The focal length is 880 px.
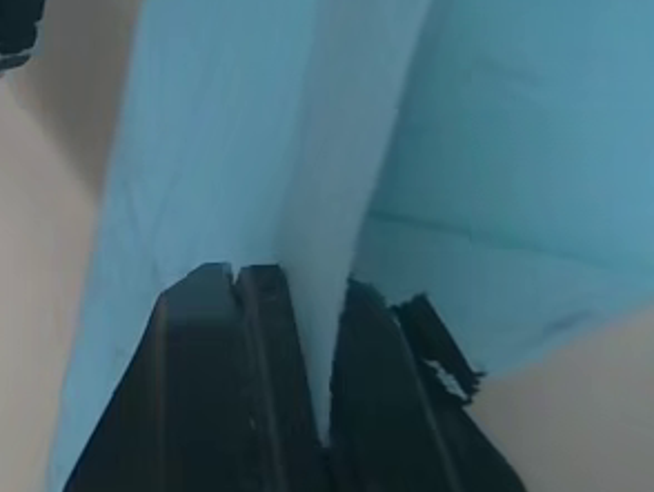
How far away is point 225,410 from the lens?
0.064 meters

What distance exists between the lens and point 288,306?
74 millimetres

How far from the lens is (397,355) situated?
0.236ft

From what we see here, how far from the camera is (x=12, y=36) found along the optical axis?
0.313 feet

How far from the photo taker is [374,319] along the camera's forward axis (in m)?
0.075

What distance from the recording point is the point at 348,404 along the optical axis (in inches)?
2.66
